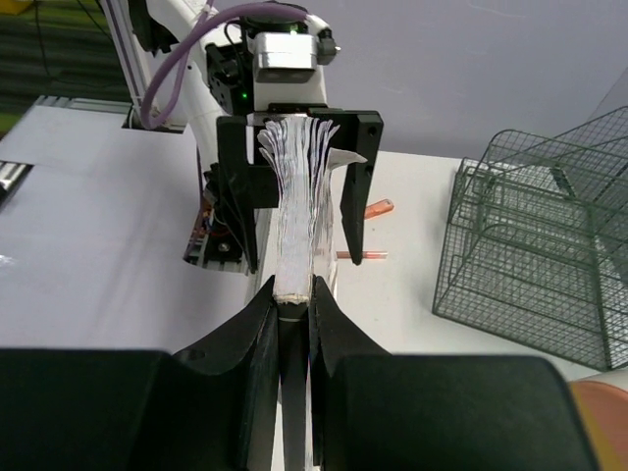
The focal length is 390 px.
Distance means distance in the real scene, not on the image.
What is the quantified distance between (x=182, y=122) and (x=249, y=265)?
0.74 meters

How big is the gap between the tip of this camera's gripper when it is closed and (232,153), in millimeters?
182

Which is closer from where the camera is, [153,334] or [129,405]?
[129,405]

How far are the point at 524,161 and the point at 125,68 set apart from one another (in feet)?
3.19

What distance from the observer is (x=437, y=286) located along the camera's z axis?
71.0 centimetres

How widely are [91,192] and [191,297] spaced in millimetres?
342

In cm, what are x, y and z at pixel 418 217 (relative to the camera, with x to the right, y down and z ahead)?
(22.1, -5.1, 81.6)

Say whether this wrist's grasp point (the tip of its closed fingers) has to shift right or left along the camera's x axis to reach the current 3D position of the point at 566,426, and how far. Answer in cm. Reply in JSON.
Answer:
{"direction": "right", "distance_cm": 2.7}

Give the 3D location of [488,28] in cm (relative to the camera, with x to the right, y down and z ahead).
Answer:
(34.2, -41.7, 74.7)

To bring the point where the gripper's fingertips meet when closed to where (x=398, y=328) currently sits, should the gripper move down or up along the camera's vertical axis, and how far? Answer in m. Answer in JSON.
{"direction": "down", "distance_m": 0.131}

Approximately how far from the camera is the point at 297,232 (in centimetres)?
14.4

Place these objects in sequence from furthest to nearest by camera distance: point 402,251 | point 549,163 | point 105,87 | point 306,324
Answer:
point 105,87 → point 549,163 → point 402,251 → point 306,324

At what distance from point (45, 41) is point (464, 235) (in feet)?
9.98

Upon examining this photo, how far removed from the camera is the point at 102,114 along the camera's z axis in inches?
36.83

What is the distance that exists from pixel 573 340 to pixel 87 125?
1117 millimetres

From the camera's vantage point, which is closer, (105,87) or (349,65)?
(349,65)

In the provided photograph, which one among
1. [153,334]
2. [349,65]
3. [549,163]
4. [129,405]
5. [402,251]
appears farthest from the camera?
[549,163]

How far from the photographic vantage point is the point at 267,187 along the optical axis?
1.145 feet

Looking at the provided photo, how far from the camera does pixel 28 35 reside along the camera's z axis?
8.431 ft

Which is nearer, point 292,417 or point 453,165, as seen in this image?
point 292,417

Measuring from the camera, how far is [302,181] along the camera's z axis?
167 millimetres

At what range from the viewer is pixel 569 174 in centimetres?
92.4

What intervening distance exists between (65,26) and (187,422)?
351.8 centimetres

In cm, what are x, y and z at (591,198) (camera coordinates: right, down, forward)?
(62.0, -9.5, 85.2)

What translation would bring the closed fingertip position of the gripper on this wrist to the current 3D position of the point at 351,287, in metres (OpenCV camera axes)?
(0.074, 0.068, 0.544)

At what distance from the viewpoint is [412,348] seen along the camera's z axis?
630 mm

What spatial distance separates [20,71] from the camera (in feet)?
7.59
